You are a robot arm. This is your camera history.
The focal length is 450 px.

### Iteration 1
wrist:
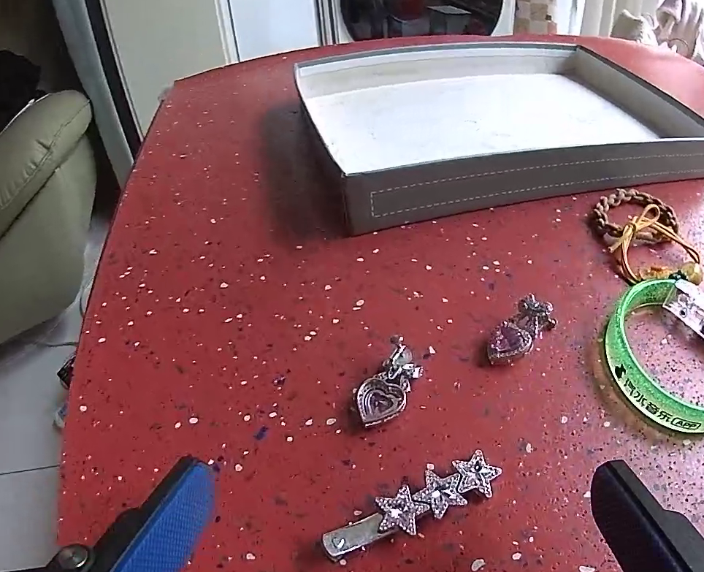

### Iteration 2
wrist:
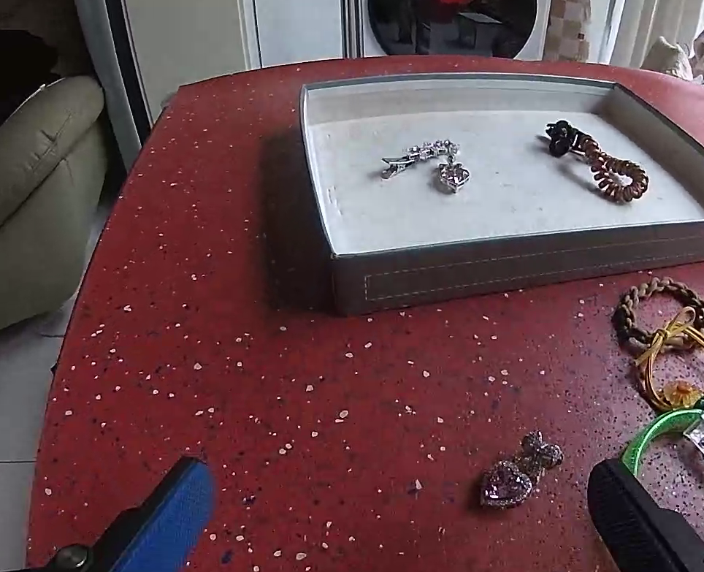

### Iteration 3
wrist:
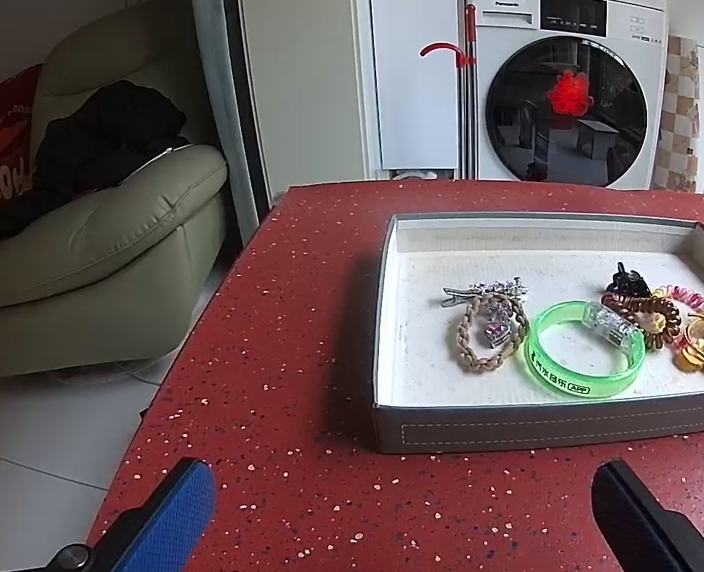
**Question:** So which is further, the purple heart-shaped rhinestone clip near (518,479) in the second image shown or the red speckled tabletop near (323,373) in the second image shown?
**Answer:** The red speckled tabletop, it's more distant.

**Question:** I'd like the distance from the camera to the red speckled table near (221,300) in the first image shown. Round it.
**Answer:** I'd say 22 centimeters.

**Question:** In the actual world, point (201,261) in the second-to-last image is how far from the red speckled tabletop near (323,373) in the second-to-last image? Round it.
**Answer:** That's roughly 11 centimeters.

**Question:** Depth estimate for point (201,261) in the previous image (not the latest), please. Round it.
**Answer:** I'd estimate 25 centimeters.

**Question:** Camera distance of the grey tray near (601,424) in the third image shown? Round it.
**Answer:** Roughly 19 centimeters from the viewpoint.

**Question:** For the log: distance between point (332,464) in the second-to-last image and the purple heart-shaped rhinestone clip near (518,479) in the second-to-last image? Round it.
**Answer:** About 7 centimeters apart.

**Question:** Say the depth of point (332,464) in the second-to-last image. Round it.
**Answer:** Somewhere near 16 centimeters.

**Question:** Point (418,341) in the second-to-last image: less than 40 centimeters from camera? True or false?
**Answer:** True.

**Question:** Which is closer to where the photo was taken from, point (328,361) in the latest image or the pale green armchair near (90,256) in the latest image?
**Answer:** Point (328,361) in the latest image sits closer.

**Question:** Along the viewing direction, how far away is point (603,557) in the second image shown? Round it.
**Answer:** About 12 centimeters from the camera.

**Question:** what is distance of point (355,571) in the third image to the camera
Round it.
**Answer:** Point (355,571) in the third image sits about 17 centimeters away.

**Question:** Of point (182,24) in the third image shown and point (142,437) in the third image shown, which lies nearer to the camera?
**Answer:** Point (142,437) in the third image shown is nearer the lens.

